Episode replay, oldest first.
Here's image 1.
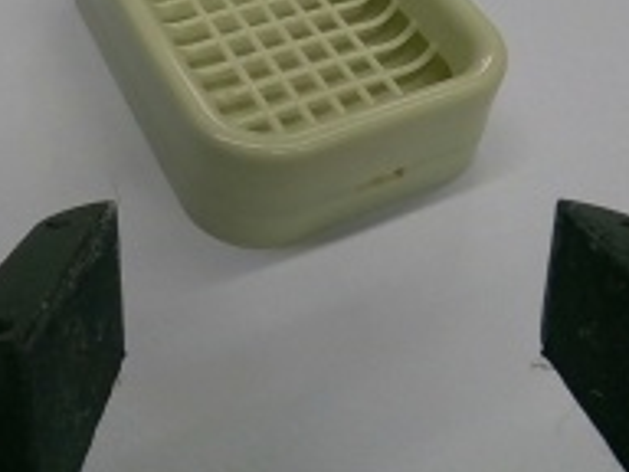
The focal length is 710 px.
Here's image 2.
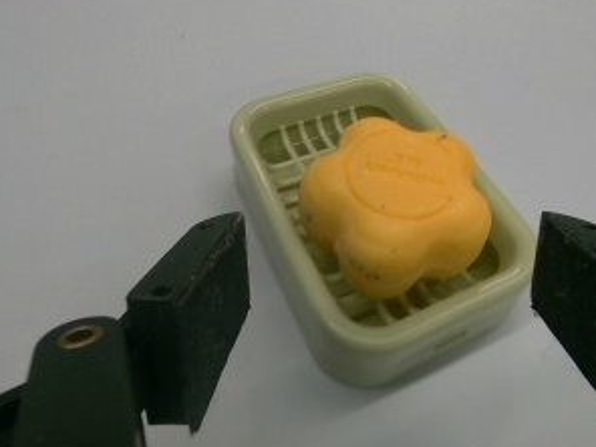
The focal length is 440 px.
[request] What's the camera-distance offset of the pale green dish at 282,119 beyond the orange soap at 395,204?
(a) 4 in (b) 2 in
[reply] b
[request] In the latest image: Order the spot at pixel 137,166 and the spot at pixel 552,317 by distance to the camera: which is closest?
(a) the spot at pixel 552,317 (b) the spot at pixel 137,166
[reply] a
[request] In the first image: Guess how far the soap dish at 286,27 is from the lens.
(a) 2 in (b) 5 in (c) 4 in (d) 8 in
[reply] d
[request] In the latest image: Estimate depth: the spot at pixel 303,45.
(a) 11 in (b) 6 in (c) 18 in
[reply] a
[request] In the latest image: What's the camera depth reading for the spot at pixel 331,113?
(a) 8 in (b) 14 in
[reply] a
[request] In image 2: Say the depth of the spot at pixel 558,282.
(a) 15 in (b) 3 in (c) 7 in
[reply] b
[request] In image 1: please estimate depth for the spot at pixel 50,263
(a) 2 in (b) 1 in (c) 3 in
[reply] c
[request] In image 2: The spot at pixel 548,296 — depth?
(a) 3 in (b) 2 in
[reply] a
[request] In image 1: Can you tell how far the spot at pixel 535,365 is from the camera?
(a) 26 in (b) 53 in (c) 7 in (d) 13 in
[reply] c
